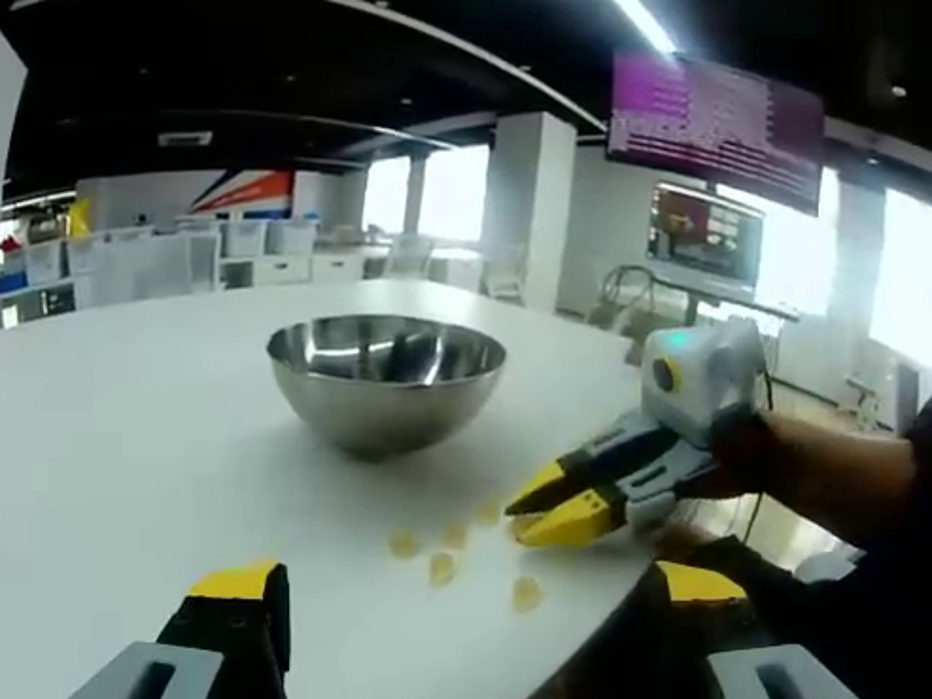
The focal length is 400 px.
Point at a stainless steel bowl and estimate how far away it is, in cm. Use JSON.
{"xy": [369, 356], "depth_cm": 36.6}
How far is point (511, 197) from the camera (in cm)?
454.8
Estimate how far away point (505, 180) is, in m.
4.552
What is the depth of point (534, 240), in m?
4.571
